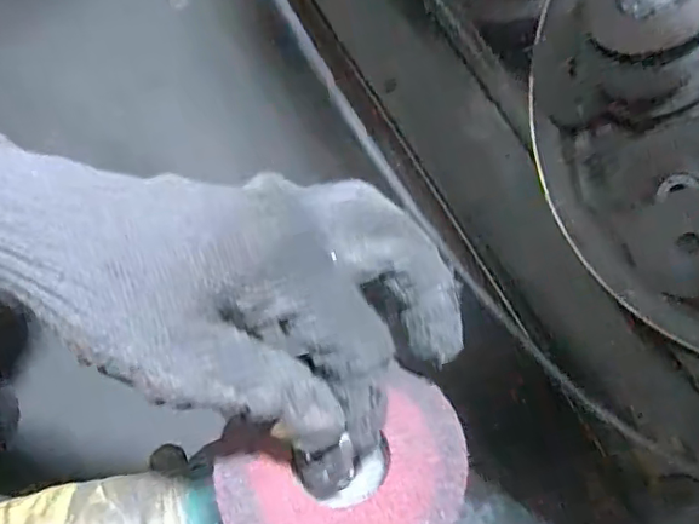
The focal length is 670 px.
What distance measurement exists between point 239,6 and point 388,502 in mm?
687

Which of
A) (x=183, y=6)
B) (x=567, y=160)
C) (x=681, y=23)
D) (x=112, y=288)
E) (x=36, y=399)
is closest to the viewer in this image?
(x=112, y=288)

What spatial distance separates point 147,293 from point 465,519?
500 millimetres

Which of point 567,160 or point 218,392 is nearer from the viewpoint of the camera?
point 218,392

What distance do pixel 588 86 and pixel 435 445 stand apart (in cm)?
29.9

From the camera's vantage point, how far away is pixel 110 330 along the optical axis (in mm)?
201

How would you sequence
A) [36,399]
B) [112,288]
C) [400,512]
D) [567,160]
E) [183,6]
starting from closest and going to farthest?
[112,288] → [400,512] → [567,160] → [36,399] → [183,6]

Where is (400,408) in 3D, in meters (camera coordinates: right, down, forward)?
(0.020, 0.058, 0.258)

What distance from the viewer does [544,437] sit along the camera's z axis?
0.629 metres

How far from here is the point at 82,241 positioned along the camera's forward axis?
20.1cm

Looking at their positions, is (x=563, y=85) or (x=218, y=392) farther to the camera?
(x=563, y=85)

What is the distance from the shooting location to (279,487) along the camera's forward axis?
0.814ft

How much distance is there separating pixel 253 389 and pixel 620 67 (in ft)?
1.139

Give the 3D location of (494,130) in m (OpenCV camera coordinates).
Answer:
(0.158, -0.140, 0.739)

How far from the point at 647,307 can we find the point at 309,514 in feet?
0.954

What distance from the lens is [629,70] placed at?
43.9cm

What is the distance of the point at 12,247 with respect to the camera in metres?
0.204

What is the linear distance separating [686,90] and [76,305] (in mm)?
395

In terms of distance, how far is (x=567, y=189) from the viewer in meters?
0.466

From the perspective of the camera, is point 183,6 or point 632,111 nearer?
point 632,111

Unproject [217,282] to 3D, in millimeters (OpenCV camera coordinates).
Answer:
(-39, 7, 204)

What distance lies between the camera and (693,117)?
439 millimetres

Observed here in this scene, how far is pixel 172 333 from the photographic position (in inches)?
7.91
